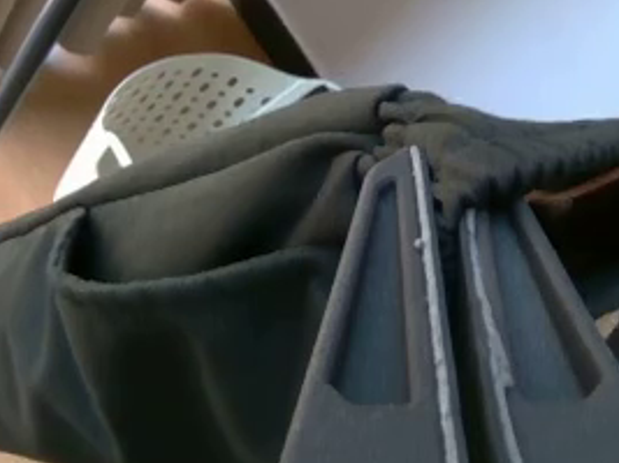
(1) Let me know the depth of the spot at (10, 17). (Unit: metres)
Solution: 1.233 metres
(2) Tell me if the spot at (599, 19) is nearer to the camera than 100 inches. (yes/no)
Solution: yes
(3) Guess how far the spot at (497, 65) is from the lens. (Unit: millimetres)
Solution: 1402 millimetres
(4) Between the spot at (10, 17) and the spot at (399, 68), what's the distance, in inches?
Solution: 28.4 inches
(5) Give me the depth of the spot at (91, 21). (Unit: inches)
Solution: 53.4 inches
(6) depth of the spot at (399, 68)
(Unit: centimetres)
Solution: 153.1 centimetres
